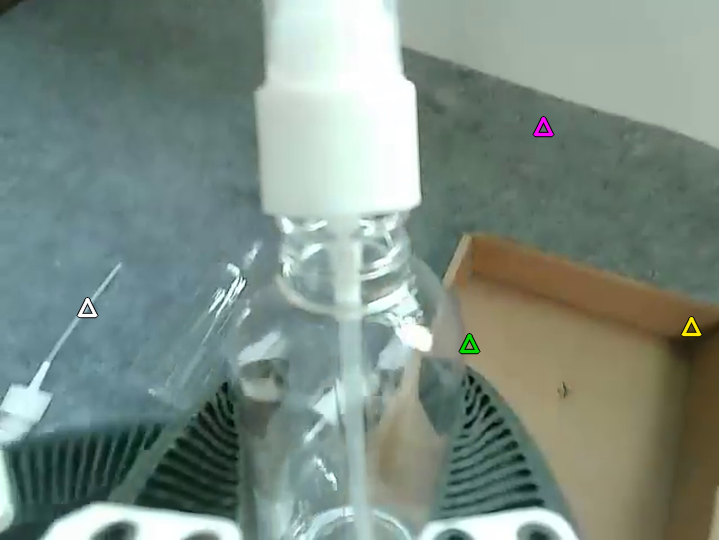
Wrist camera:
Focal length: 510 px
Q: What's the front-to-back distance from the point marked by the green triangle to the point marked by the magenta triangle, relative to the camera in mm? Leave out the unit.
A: 89
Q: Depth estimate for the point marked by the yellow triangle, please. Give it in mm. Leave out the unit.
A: 286
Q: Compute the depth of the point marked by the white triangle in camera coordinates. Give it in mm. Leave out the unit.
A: 341
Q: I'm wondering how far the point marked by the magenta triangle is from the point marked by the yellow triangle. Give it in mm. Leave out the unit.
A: 187
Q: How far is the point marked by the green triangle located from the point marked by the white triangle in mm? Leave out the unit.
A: 253
